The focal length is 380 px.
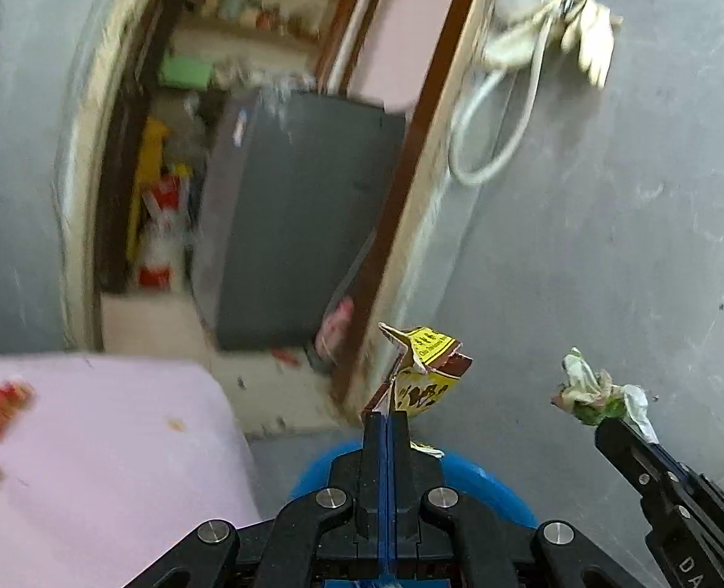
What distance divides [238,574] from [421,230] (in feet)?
2.716

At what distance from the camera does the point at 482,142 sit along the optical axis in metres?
0.794

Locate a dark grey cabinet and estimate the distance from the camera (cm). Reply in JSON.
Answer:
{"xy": [293, 220], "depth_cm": 109.0}

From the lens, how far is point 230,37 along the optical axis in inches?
57.69

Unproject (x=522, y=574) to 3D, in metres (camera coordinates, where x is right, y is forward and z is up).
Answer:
(0.033, 0.056, -0.057)

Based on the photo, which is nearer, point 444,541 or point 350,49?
point 444,541

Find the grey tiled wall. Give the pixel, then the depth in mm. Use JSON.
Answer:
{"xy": [685, 220], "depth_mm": 432}

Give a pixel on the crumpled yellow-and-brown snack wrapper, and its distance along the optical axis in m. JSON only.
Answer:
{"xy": [423, 370], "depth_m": 0.134}

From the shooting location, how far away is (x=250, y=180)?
967 millimetres

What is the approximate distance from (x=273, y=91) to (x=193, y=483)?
37.90 inches

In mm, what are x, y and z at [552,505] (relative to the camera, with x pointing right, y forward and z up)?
(377, 587, -413)

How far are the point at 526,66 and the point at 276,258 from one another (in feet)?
2.800

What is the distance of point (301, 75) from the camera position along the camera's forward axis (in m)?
1.699

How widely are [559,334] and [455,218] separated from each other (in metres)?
0.369

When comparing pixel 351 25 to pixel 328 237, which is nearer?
pixel 328 237

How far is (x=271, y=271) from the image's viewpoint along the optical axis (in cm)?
112.1

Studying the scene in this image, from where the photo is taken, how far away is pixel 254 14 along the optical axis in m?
1.436

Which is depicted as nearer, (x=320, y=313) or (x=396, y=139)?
(x=396, y=139)

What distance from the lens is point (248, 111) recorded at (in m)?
0.928

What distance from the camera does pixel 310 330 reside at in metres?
1.292

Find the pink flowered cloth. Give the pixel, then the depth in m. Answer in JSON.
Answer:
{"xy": [104, 465], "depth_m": 0.168}
